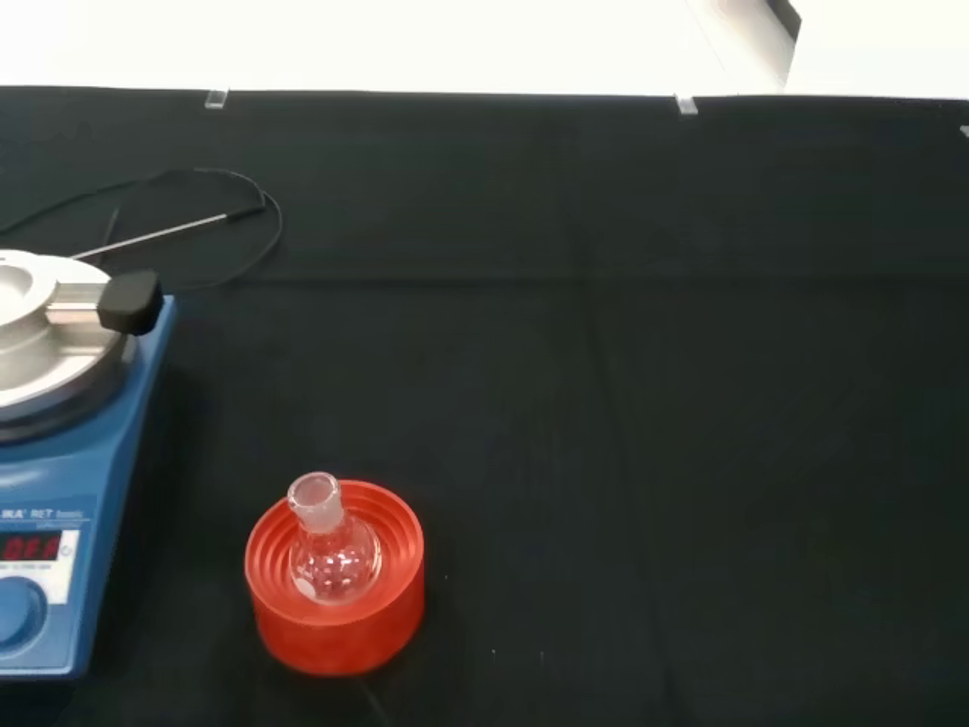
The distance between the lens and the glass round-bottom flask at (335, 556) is 48 cm.
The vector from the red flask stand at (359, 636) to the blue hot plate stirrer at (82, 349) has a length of 24 cm.
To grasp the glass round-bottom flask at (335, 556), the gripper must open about 4 cm.
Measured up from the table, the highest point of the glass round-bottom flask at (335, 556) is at 9 cm.
